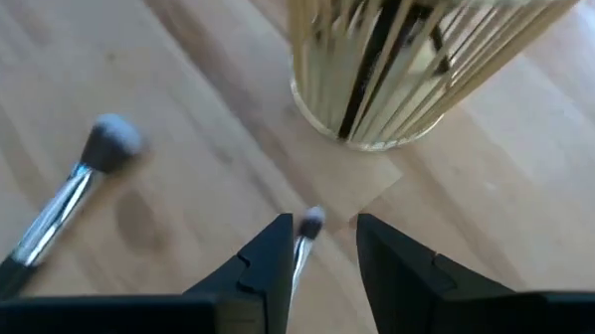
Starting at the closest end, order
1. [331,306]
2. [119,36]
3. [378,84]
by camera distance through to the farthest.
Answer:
1. [378,84]
2. [331,306]
3. [119,36]

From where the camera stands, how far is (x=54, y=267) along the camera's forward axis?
14.6 cm

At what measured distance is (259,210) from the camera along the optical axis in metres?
0.15

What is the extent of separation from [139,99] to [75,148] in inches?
1.53

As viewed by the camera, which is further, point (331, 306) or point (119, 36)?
point (119, 36)

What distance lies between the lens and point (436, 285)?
6.1cm

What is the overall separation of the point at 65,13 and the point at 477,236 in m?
0.24

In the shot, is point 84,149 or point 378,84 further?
point 84,149

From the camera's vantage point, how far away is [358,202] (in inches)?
5.82

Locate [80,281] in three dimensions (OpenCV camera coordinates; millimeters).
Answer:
(-98, 52, 145)

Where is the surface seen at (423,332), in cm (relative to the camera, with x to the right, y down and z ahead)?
(2.5, 3.3, 6.3)

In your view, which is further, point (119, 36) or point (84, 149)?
point (119, 36)

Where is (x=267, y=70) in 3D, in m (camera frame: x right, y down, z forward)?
(-0.015, -0.048, 0.163)

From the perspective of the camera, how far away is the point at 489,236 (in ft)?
0.47

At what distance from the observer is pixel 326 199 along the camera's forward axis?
14.9cm

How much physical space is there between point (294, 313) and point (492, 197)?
10.3 centimetres

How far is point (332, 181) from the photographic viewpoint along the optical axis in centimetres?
15.0

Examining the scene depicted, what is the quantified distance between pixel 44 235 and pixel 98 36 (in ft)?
0.34

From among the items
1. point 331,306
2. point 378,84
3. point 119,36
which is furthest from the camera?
point 119,36

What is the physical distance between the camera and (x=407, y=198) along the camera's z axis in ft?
0.48

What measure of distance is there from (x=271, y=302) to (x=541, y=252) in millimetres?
137

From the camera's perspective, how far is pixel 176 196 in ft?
0.50

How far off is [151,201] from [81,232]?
3.6cm
